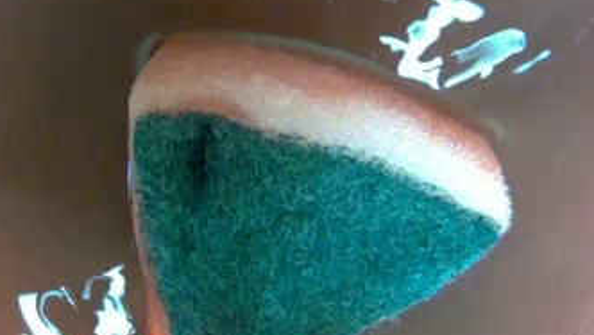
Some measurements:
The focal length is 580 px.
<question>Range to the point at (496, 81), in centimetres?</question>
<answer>Depth: 9.6 centimetres.</answer>
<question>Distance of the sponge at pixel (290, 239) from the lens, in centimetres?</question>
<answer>8.9 centimetres.</answer>
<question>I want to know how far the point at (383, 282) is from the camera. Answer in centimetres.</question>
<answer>About 9.4 centimetres from the camera.</answer>
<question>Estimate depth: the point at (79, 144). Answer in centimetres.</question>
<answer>9.6 centimetres or so.</answer>
